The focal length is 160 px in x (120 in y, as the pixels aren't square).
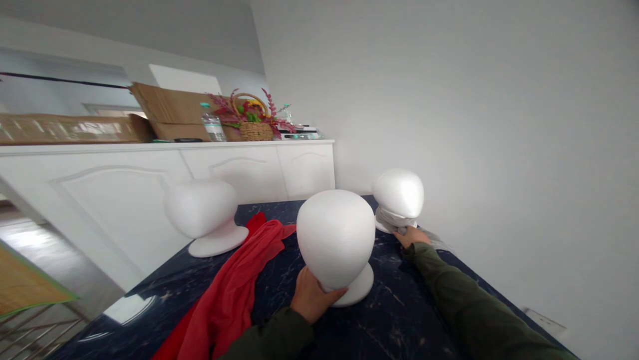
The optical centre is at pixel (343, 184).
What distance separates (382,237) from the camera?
54.1cm

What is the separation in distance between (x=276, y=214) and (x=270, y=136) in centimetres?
53.7

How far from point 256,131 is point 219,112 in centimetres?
19.8

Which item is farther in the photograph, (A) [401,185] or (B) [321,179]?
(B) [321,179]

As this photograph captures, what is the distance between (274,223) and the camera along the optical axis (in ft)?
1.899

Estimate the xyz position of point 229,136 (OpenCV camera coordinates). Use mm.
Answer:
(-621, -348, 855)

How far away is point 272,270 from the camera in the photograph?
0.413 m

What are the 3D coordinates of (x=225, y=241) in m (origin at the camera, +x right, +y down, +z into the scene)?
(-0.360, 0.228, 0.480)

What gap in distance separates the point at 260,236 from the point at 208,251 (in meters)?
0.149

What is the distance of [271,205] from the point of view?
851 mm

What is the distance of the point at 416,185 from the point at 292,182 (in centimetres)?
78.6

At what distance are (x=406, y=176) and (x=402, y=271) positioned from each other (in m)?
0.340

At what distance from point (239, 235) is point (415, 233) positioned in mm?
571

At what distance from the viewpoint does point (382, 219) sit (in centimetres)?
56.1

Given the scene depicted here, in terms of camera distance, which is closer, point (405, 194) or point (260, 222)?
point (405, 194)

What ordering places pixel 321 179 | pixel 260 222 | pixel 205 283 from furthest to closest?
1. pixel 321 179
2. pixel 260 222
3. pixel 205 283

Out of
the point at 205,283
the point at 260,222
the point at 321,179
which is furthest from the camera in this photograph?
the point at 321,179

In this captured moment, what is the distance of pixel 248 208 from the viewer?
0.807m

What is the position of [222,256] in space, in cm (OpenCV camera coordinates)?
(-36.5, 28.7, 47.2)

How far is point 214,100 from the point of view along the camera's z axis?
28.56 inches

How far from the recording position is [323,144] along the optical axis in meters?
1.068

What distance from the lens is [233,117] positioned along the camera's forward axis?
2.564 feet
